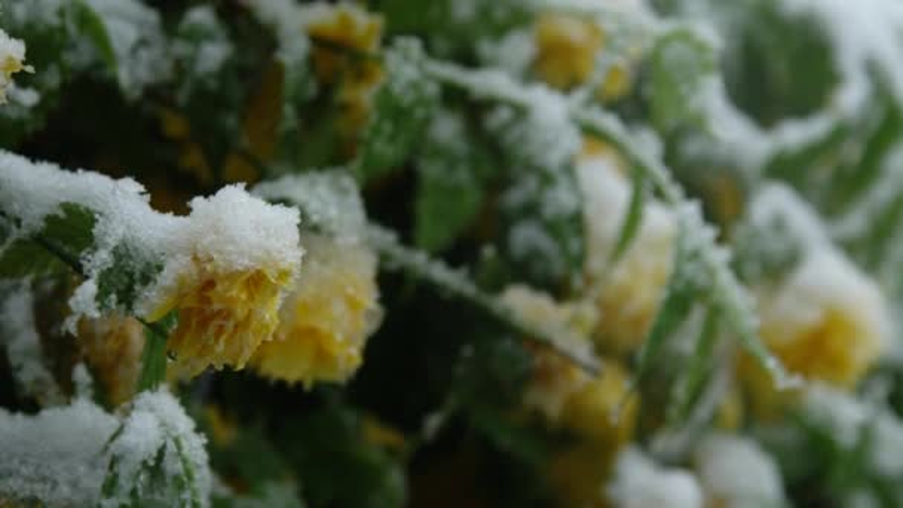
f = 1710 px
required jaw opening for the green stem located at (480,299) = 0.4 centimetres
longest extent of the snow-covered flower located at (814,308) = 6.4 centimetres
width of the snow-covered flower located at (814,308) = 4.0 centimetres
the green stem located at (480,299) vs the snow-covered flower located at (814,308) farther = the snow-covered flower
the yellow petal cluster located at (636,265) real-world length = 6.2 centimetres
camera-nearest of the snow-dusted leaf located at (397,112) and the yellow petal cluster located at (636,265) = the snow-dusted leaf
